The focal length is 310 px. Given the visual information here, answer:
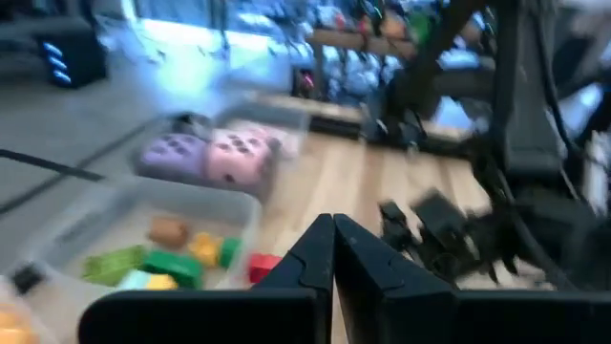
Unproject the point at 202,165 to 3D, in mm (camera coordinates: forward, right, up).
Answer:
(444, -150, 13)

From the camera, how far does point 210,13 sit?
4396mm

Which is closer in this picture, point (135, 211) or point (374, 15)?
point (135, 211)

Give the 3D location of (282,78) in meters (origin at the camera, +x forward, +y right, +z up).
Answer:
(3.764, -0.309, 1.171)

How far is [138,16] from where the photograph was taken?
4.65 metres

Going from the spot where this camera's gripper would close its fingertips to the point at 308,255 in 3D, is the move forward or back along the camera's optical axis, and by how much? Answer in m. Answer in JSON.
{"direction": "back", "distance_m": 0.037}

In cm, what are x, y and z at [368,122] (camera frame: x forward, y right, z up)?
(71.6, 14.0, 12.1)

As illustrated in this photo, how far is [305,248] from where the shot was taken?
0.08 m

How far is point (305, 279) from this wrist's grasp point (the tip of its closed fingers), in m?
0.05

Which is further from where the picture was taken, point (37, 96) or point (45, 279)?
point (37, 96)

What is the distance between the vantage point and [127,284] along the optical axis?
1.017ft

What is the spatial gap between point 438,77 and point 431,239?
1.157 feet

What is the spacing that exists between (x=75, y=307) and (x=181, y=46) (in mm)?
4832

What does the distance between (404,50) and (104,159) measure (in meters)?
2.04

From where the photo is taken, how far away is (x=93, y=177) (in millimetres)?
1911

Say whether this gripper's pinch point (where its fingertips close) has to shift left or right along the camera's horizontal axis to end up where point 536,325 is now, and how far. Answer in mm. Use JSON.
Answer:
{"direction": "right", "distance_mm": 17}

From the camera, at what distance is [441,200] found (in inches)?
11.50

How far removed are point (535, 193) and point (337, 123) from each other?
489 mm

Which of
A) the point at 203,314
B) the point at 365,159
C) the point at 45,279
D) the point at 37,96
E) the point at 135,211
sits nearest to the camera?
the point at 203,314

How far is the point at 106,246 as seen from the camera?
1.286ft

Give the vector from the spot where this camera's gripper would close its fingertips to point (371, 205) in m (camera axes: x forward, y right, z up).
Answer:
(0.401, 0.096, -0.032)

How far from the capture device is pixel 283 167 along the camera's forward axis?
585mm

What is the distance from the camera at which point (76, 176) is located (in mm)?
1899

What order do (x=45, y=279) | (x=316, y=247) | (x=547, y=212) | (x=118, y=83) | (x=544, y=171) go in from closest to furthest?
1. (x=316, y=247)
2. (x=547, y=212)
3. (x=544, y=171)
4. (x=45, y=279)
5. (x=118, y=83)

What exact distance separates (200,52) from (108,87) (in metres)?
1.53

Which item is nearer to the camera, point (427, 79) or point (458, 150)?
point (427, 79)

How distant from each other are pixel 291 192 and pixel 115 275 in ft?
0.90
